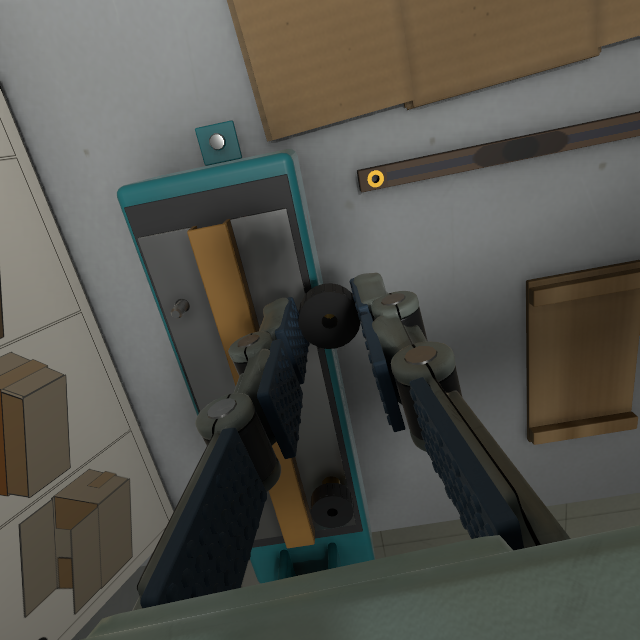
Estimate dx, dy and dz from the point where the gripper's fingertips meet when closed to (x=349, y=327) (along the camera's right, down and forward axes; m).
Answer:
(0.009, -0.002, 0.012)

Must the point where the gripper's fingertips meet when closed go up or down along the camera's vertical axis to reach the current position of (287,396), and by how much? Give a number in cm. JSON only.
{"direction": "down", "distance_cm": 1.9}

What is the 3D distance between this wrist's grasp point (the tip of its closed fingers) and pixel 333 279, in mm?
137

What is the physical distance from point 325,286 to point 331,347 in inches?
1.03

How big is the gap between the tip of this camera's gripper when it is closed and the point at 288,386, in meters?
0.04

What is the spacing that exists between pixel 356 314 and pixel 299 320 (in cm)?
2.4

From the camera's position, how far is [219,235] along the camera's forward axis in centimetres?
21.1

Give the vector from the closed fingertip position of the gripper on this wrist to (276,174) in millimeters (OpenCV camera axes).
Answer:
(-25, -77, 44)

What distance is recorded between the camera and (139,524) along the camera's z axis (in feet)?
1.15

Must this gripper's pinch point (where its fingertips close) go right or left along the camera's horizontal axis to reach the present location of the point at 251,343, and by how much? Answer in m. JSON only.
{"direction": "left", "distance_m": 0.027}

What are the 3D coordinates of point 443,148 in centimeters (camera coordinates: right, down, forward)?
(7.7, -10.6, 27.0)

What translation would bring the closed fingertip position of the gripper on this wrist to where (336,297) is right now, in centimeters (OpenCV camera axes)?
(0.3, -1.4, 0.7)

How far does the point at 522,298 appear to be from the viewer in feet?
1.01

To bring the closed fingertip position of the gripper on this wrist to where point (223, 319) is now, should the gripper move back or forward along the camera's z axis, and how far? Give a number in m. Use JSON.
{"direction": "forward", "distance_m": 0.058}

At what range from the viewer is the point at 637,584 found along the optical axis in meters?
0.04

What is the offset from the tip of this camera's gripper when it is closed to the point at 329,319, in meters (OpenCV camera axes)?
(0.000, -0.005, 0.021)

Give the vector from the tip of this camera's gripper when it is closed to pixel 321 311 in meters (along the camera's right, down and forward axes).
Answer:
(-0.003, -0.009, 0.009)

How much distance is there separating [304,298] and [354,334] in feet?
0.09

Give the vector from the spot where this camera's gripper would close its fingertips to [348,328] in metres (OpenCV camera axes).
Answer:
(0.008, -0.001, 0.012)

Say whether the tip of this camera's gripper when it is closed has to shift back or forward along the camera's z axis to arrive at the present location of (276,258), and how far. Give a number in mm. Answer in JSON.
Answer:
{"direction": "forward", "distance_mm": 56}
